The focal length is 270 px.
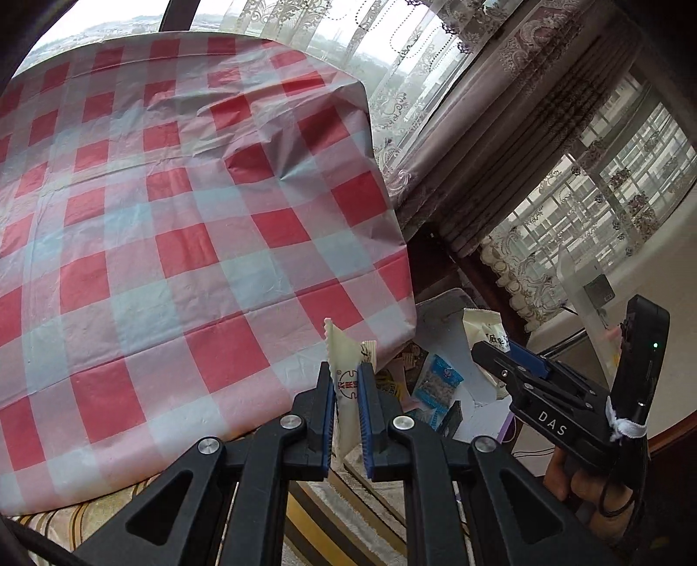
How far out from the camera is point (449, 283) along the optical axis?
66.51 inches

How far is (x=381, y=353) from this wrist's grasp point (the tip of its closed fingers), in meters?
0.15

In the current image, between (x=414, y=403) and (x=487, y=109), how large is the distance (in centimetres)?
100.8

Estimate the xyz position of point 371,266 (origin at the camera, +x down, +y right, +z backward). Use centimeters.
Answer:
(-4.1, 3.3, -32.2)

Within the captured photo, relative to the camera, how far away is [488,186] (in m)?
1.28

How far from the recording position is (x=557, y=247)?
1258mm

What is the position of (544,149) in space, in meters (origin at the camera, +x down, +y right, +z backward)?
(-0.805, 1.064, -0.951)

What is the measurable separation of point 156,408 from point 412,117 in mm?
1203

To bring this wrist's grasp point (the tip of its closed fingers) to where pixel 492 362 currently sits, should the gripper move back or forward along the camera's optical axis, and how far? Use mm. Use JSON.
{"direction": "forward", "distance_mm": 43}

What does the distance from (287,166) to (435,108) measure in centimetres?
98.6

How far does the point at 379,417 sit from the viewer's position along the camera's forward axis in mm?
78

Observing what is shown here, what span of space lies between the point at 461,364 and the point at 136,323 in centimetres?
53.4

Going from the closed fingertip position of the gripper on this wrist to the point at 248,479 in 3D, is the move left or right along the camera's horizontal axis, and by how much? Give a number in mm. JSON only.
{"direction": "left", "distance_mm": 22}

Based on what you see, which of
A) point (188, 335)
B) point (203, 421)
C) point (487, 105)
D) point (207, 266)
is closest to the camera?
point (203, 421)

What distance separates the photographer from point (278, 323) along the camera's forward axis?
0.23 metres

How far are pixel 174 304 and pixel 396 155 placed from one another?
1.19 meters

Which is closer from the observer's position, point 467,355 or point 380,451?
point 380,451

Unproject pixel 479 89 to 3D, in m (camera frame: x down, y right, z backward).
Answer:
(-0.761, 0.489, -0.646)

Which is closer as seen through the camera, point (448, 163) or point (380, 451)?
point (380, 451)

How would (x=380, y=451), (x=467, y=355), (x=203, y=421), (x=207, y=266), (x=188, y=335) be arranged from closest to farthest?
(x=380, y=451) → (x=203, y=421) → (x=188, y=335) → (x=207, y=266) → (x=467, y=355)

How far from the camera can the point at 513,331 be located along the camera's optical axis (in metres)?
1.64

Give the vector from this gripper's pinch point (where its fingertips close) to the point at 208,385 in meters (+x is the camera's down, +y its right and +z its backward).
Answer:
(0.030, -0.102, -0.048)

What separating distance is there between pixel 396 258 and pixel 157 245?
0.891 feet

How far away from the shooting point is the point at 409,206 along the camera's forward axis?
1.12m

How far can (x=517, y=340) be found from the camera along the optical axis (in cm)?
161.4

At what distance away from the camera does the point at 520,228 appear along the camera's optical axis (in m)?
1.40

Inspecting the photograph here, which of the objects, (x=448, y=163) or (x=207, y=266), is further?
(x=448, y=163)
